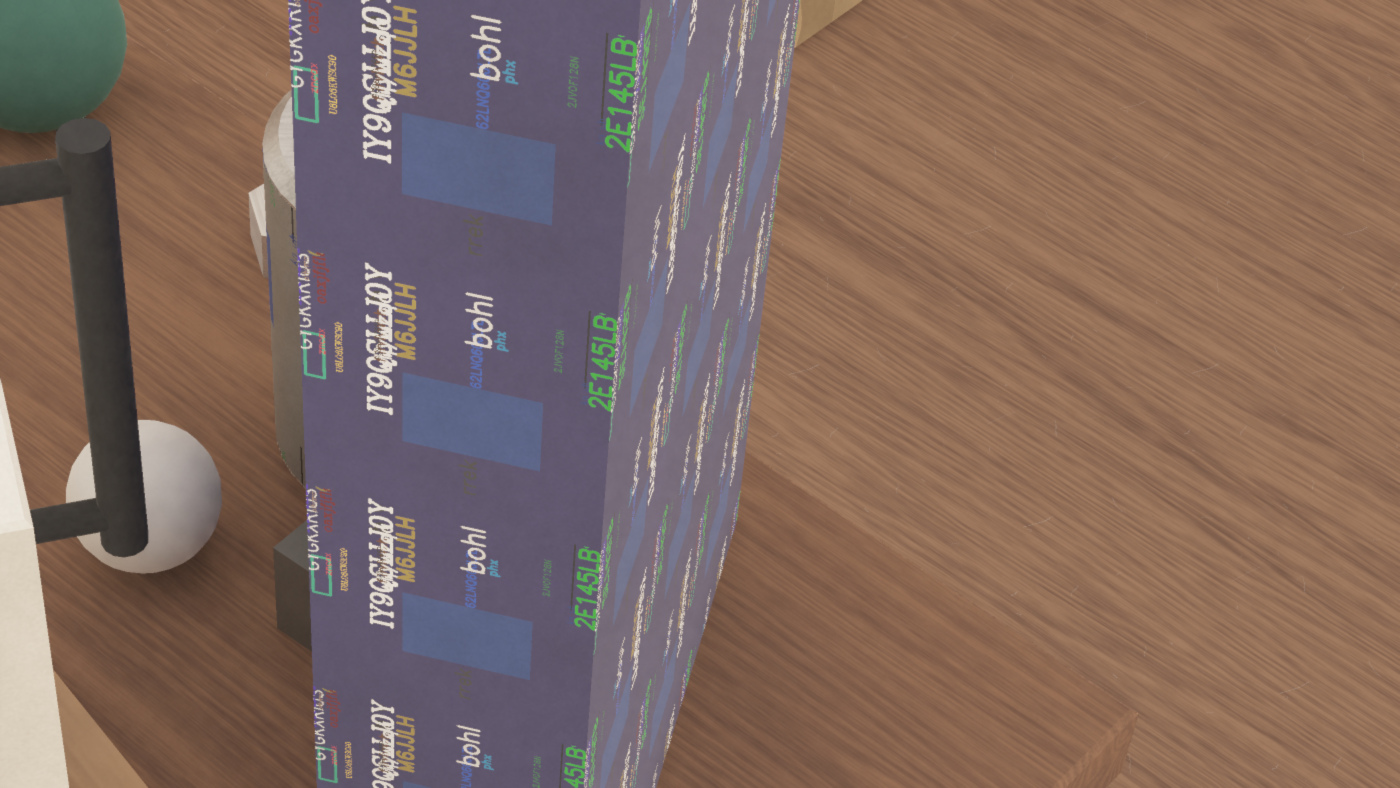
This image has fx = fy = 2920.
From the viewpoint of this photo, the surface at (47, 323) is 82.6 cm away.
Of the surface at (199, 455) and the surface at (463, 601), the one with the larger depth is the surface at (199, 455).
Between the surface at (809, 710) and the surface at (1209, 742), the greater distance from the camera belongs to the surface at (1209, 742).
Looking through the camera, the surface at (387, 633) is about 55.9 cm away.
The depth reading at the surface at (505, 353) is 49.8 cm.
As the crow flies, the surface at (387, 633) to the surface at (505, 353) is 8.5 cm.
